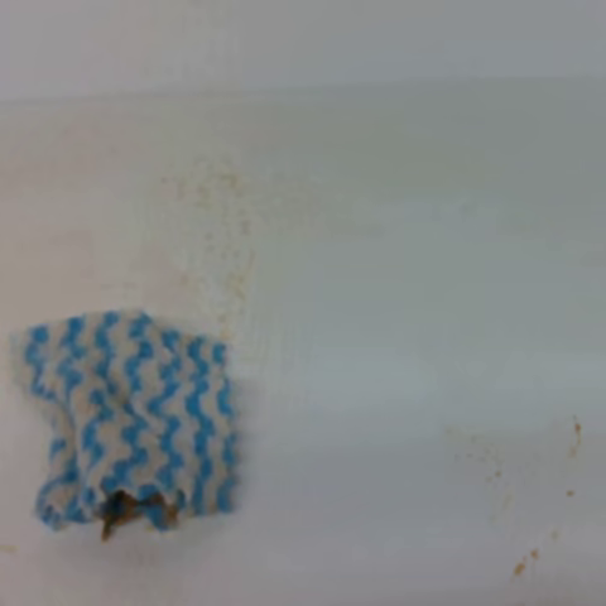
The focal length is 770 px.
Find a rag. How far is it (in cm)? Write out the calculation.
Position in the image: (128, 424)
Endpoints: (53, 432), (233, 406)
Span in the image = √((233 − 53)² + (432 − 406)²) = 182 px
Physical span ≈ 7.0 cm
Depth = focal length × physical span / span in the image = 770 × 7.0 / 182 = 29.6 cm
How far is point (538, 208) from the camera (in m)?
0.44
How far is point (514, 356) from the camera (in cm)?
35.1
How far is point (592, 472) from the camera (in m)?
0.30
